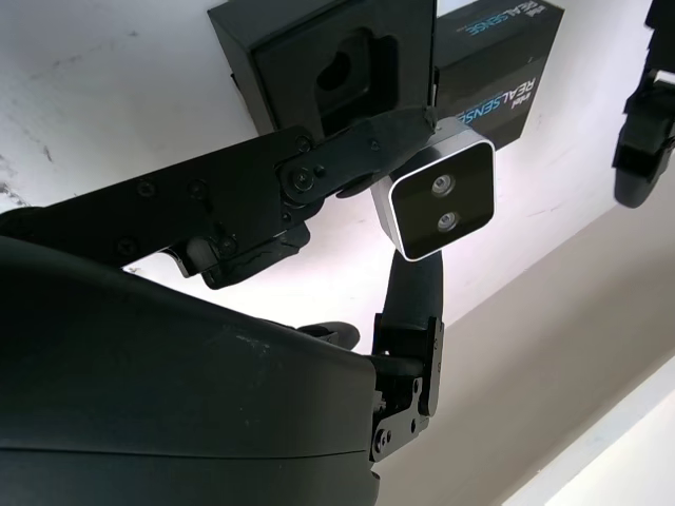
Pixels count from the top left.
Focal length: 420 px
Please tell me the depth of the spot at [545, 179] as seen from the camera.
About 53.1 cm.
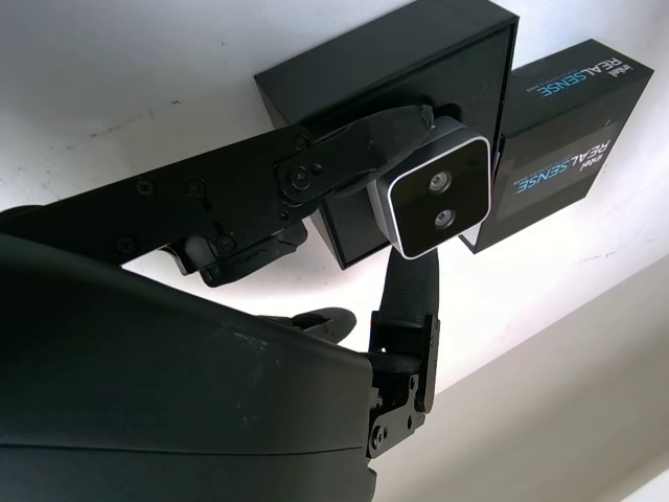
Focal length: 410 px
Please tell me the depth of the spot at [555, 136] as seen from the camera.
About 20.0 cm.
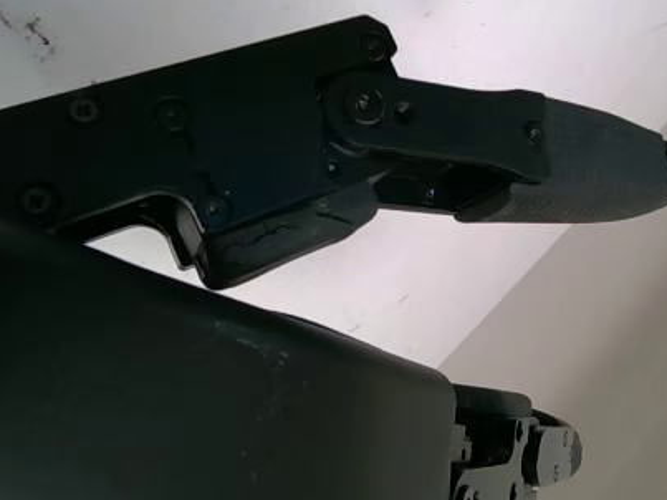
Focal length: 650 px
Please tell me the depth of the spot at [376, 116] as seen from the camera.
About 8.4 cm.
